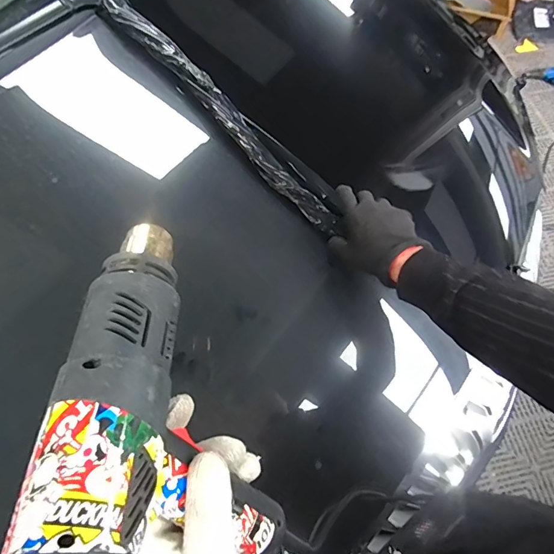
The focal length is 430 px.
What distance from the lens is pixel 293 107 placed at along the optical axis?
5.511 feet

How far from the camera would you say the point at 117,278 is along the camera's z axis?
11.12 inches

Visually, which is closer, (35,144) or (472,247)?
(35,144)

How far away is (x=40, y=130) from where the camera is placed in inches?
26.28

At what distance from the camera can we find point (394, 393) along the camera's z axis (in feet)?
4.870

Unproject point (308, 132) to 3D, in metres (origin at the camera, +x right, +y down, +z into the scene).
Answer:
(0.127, -0.579, 1.704)

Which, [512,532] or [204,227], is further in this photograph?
[204,227]

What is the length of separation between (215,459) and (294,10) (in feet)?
5.172

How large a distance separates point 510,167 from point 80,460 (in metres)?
1.213

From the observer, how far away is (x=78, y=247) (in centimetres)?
64.4

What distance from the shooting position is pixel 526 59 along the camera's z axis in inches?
76.15

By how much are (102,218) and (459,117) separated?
1.006 metres

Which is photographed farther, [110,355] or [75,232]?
[75,232]

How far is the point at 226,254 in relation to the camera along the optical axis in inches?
24.83

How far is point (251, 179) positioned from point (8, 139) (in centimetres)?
36.7

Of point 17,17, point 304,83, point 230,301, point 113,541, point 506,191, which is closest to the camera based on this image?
point 113,541

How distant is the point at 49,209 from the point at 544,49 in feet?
7.434

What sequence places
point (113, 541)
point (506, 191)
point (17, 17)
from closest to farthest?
point (113, 541) < point (17, 17) < point (506, 191)

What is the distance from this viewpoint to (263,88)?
1695mm

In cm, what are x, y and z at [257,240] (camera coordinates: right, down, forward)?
(-2.8, -5.6, 64.3)

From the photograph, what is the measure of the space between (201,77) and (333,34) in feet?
3.169

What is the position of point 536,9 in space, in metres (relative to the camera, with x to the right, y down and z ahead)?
(1.237, -1.272, 1.974)

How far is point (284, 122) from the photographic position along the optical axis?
5.643ft
